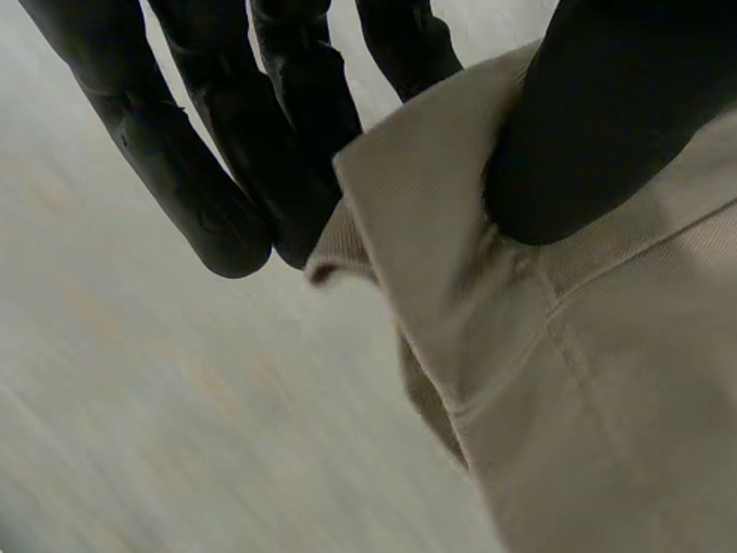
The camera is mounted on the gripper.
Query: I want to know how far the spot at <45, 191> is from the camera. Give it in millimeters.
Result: 648 mm
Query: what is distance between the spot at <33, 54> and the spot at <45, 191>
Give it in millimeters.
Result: 156 mm
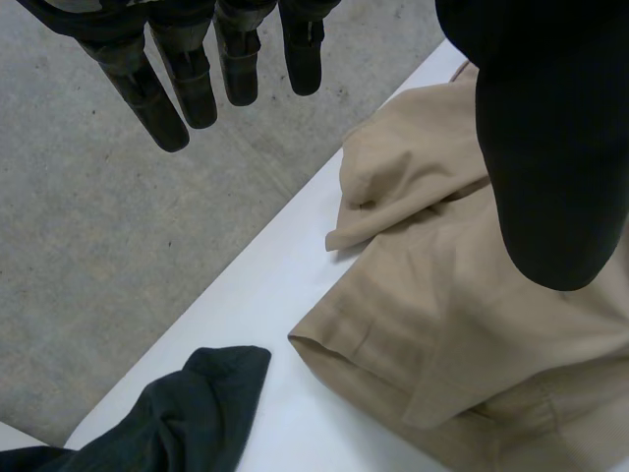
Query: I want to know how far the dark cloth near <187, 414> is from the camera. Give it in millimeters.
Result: 329 mm
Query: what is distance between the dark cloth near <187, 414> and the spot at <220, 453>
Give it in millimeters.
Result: 46 mm
